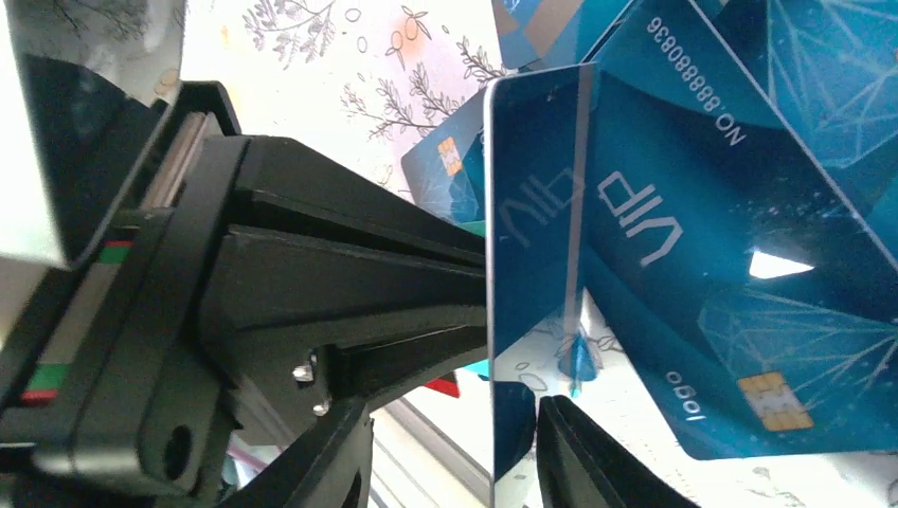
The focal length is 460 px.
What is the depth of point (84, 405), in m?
0.06
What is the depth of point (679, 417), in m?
0.10
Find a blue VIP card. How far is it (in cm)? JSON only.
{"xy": [665, 205], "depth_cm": 9.1}
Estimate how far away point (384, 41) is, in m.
0.15
